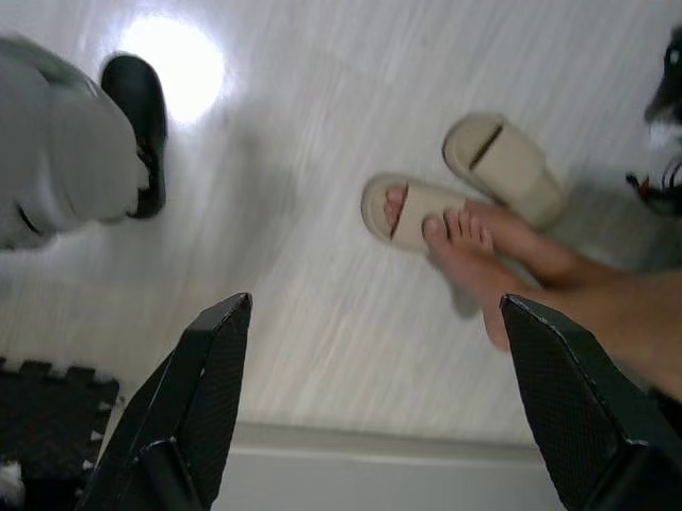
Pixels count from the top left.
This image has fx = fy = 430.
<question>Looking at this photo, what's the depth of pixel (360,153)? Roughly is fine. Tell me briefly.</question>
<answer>It's about 0.59 meters away.</answer>
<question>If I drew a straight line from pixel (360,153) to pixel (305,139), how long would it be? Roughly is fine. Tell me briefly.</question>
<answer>0.08 meters or so.</answer>
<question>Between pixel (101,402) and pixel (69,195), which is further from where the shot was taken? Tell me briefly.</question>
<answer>Pixel (101,402).</answer>
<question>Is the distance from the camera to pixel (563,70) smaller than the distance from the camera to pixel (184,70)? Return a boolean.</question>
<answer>false</answer>
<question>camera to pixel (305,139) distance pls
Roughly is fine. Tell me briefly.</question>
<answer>It's 0.57 meters away.</answer>
